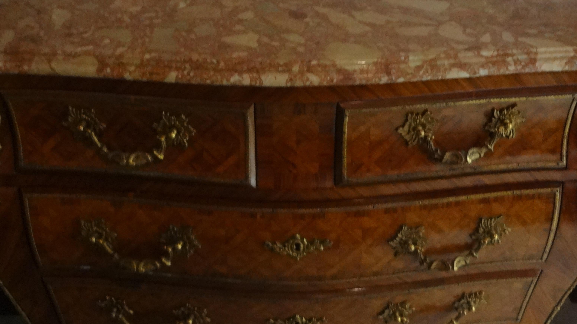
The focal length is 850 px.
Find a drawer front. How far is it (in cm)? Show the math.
Position in the image: (294, 238)
Edge pixels: (34, 238), (555, 229)
Size in pixels = sqrt((555 - 34)^2 + (238 - 229)^2) = 521 px
Actual size: about 93.5 cm
Depth = focal length * actual size / size in pixels = 850 * 93.5 / 521 = 152.5 cm
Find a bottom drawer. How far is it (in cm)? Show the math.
Position in the image: (289, 308)
Edge pixels: (60, 312), (525, 305)
Size in pixels = sqrt((525 - 60)^2 + (312 - 305)^2) = 465 px
Actual size: about 89.4 cm
Depth = focal length * actual size / size in pixels = 850 * 89.4 / 465 = 163.4 cm
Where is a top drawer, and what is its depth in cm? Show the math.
Position in the image: (133, 136)
Edge pixels: (13, 124), (253, 146)
Size in pixels = sqrt((253 - 13)^2 + (146 - 124)^2) = 241 px
Actual size: about 40.3 cm
Depth = focal length * actual size / size in pixels = 850 * 40.3 / 241 = 142.1 cm
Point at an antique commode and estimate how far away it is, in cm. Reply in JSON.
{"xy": [290, 158], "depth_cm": 142.4}
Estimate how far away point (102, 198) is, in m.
1.482
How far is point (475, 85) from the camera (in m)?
1.390
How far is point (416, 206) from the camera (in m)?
1.492
